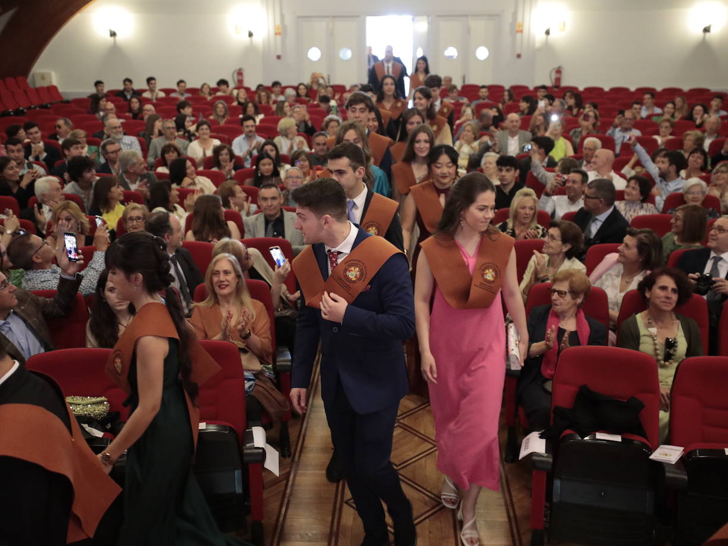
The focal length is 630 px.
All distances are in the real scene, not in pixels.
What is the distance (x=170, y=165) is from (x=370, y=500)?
4.36 meters

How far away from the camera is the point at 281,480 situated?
10.1 feet

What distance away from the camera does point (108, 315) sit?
294 centimetres

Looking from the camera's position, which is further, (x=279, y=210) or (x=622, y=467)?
(x=279, y=210)

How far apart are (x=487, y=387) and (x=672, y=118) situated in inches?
382

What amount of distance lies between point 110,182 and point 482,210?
3478mm

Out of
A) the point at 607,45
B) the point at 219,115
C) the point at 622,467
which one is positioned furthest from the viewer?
the point at 607,45

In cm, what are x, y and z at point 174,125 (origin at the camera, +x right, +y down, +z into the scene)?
(-229, -178, 758)

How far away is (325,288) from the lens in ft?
7.18

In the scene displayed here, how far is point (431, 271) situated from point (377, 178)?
1722mm

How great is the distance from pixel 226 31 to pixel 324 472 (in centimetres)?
1415

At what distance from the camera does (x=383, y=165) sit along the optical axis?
186 inches

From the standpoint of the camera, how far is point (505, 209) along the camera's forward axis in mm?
4777

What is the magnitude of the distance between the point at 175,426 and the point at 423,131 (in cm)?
276

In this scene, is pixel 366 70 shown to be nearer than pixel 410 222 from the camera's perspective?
No

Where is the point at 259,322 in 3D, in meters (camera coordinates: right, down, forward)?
(-0.54, 0.25, 3.23)

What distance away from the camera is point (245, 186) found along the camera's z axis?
569cm

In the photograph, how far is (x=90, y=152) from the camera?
24.8 feet

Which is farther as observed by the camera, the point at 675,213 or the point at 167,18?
the point at 167,18

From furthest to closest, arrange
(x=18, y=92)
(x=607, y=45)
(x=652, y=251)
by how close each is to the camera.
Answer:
(x=607, y=45)
(x=18, y=92)
(x=652, y=251)

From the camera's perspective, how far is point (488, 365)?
8.30 feet

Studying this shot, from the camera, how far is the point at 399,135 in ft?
18.1

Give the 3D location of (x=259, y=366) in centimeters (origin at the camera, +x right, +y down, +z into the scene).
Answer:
(-53, 48, 318)
